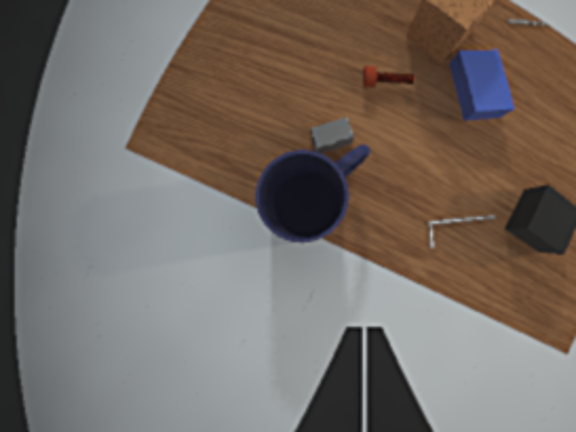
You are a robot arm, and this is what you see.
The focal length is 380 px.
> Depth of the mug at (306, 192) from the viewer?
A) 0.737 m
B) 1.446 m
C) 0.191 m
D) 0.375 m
D) 0.375 m
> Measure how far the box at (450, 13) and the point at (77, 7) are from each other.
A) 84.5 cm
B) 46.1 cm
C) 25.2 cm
B) 46.1 cm
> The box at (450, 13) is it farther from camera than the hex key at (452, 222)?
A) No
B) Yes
A) No
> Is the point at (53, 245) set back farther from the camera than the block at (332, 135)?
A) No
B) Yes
B) Yes
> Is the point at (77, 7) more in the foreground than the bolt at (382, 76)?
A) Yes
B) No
B) No
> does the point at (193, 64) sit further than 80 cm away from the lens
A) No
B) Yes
A) No
